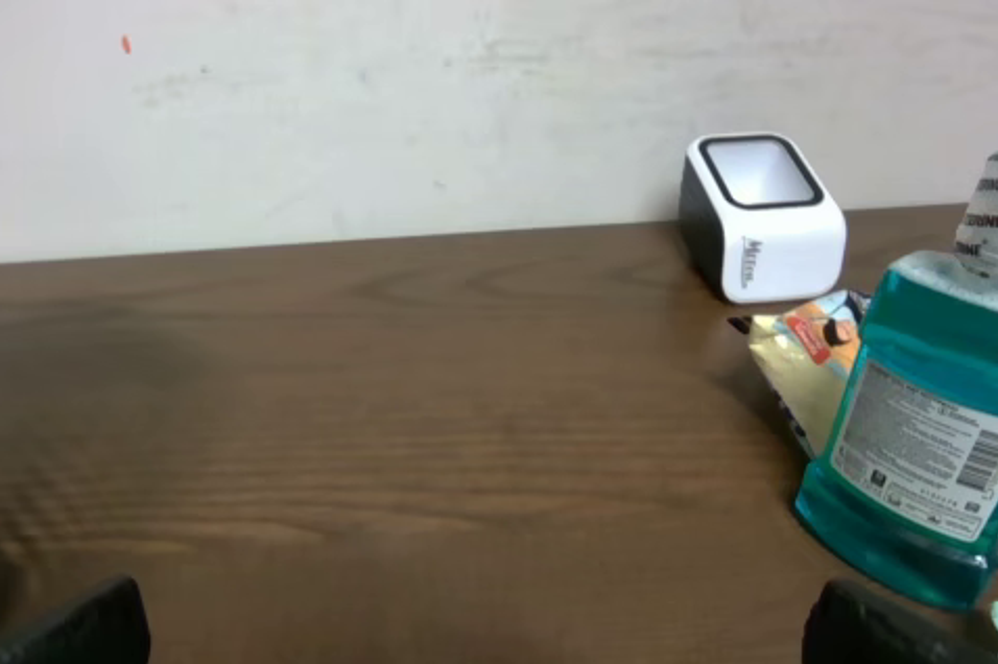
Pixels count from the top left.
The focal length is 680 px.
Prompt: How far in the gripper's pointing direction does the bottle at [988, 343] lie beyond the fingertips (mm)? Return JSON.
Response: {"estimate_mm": 134}

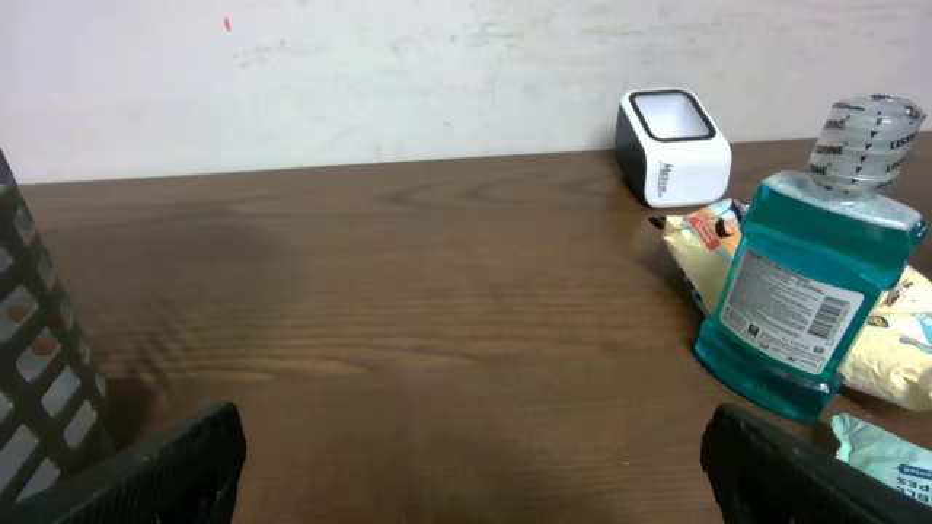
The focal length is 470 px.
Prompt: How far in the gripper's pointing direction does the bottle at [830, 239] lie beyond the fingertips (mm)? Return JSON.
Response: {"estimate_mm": 134}

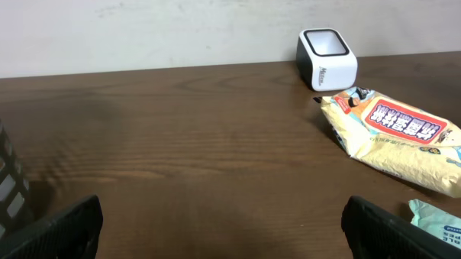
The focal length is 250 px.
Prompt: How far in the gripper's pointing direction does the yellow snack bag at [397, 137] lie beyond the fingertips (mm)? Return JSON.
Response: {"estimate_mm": 205}

